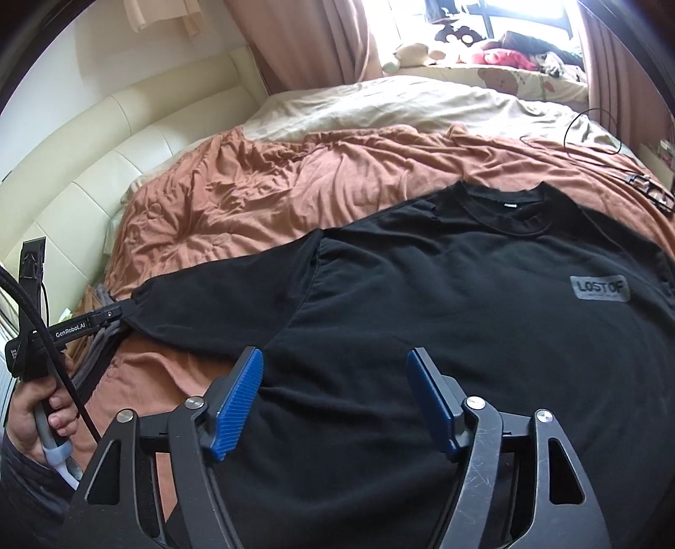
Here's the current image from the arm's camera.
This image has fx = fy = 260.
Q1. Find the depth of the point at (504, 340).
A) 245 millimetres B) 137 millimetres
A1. A

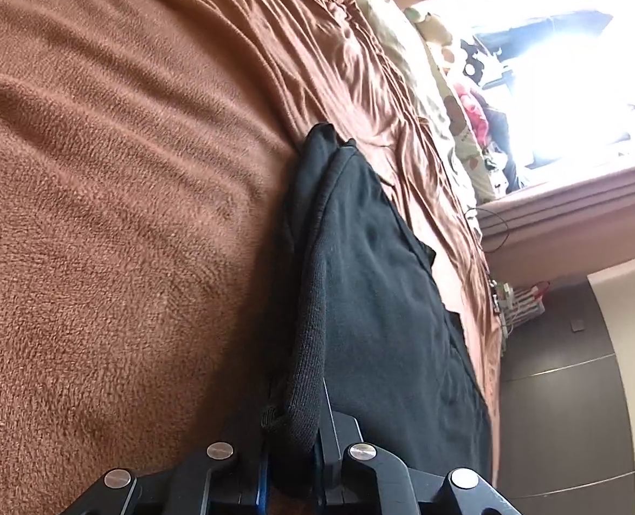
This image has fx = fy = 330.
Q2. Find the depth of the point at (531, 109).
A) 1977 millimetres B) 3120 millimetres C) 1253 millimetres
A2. A

